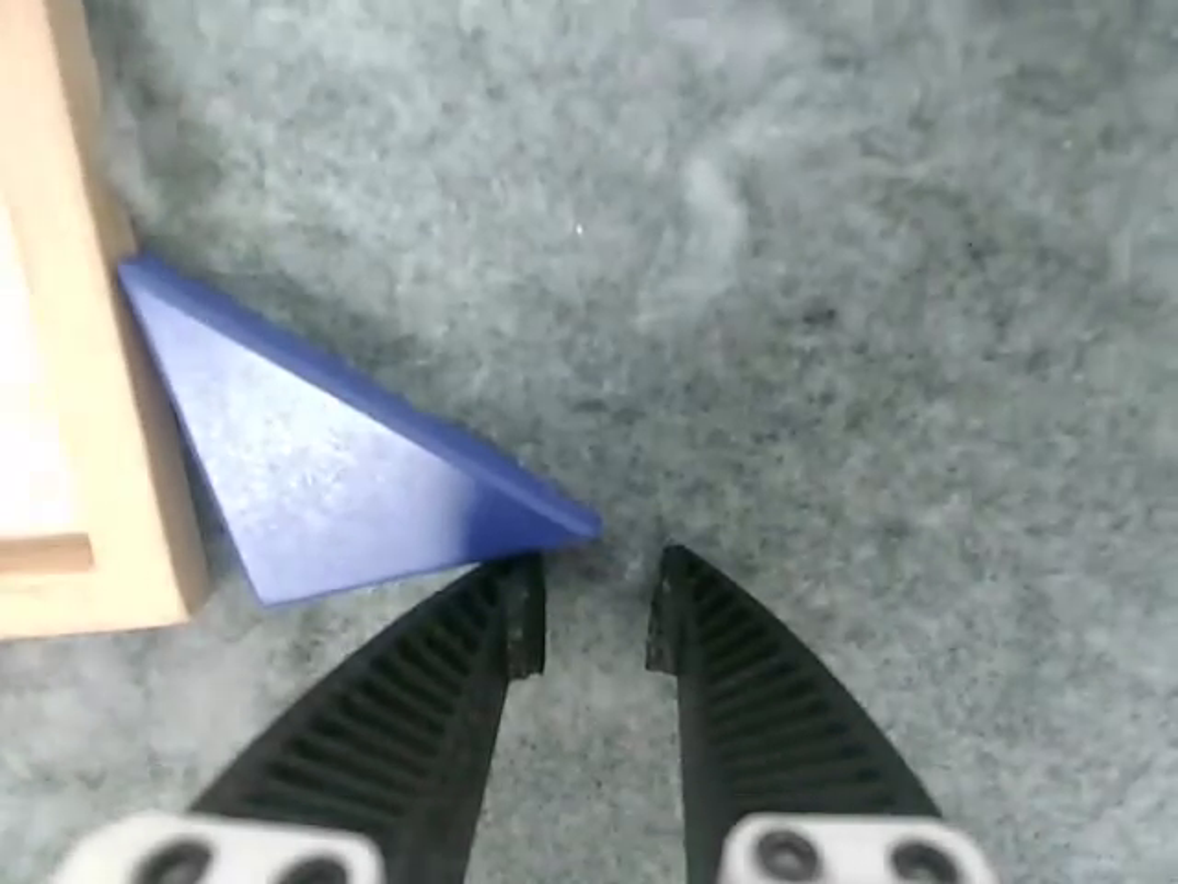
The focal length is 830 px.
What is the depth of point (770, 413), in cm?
11.5
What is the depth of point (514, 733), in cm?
12.7
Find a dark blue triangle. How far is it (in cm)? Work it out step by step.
Position in the image: (345, 488)
Edges: (254, 584), (369, 382)
Size in the image = sqrt((369 - 254)^2 + (584 - 382)^2) = 232 px
Physical size: about 3.1 cm
Depth = focal length * physical size / size in the image = 830 * 3.1 / 232 = 11.1 cm
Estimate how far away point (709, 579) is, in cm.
11.3
